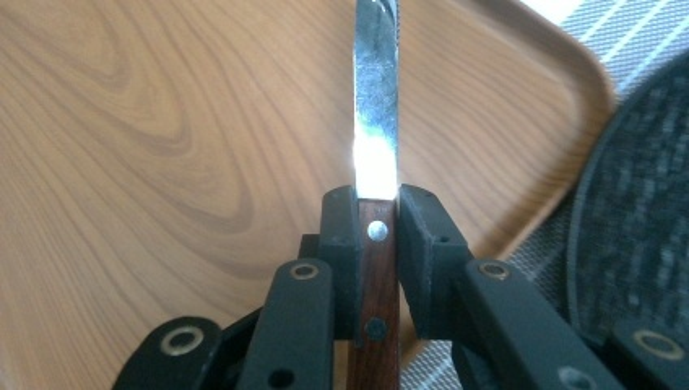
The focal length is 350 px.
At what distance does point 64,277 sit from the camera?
0.148m

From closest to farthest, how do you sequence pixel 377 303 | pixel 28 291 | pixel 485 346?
pixel 485 346
pixel 377 303
pixel 28 291

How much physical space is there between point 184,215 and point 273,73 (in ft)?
0.242

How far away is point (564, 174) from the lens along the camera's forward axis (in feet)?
0.438

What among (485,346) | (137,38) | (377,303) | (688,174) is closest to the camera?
(485,346)

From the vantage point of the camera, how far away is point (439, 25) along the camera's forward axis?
0.158 m

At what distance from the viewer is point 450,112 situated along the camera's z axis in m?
0.149

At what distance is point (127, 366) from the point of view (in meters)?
0.052

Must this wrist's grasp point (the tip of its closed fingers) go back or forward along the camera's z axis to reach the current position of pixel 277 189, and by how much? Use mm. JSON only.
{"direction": "forward", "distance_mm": 36}

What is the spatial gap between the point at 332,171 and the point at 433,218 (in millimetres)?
70

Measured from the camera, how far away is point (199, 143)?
156 millimetres

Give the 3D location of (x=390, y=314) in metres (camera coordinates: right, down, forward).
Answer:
(0.012, 0.030, 0.089)

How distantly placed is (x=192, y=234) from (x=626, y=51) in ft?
0.661

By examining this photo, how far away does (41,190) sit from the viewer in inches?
6.21

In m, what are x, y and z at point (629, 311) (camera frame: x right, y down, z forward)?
(0.093, 0.038, 0.114)

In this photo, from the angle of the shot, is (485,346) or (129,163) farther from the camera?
(129,163)

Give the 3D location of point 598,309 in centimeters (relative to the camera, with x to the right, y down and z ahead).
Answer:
(8.2, 3.7, 11.3)

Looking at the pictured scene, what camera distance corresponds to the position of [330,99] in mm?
155

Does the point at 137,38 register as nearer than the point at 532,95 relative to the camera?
No

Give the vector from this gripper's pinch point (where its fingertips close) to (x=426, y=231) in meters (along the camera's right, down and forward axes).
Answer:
(0.010, 0.002, -0.033)

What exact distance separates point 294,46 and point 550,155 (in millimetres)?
120

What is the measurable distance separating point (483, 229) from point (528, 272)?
2.3 cm

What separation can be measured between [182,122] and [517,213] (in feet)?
0.482

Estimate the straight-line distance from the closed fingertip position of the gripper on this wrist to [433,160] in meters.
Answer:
0.048

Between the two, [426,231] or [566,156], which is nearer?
[426,231]

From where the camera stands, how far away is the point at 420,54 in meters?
0.156

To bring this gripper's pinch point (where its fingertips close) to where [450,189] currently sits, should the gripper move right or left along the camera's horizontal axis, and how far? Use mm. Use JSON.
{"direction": "right", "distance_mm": 34}
